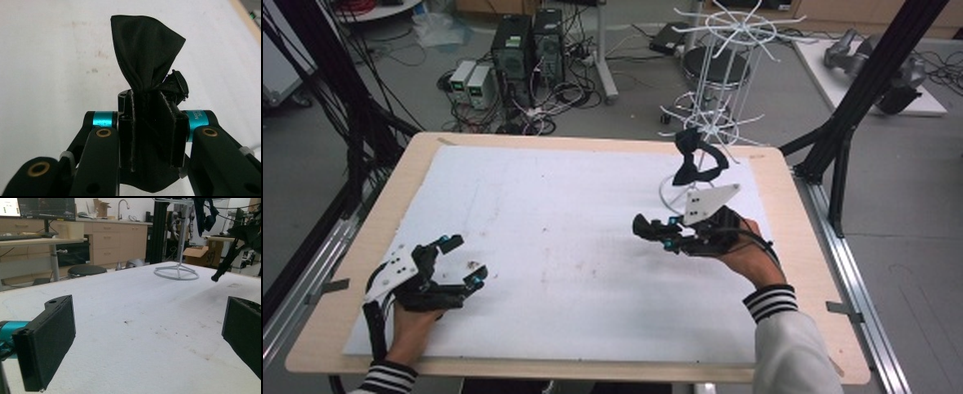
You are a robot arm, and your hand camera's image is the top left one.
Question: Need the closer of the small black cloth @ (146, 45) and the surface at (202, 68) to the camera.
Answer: The small black cloth @ (146, 45).

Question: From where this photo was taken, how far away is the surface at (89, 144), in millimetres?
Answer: About 61 millimetres.

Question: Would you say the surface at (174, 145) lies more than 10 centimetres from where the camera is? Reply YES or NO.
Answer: NO.

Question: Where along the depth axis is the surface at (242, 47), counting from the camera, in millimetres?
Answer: About 356 millimetres.

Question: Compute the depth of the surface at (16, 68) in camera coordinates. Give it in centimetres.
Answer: About 22.7 centimetres.

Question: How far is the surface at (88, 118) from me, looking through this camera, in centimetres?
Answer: About 8.5 centimetres.

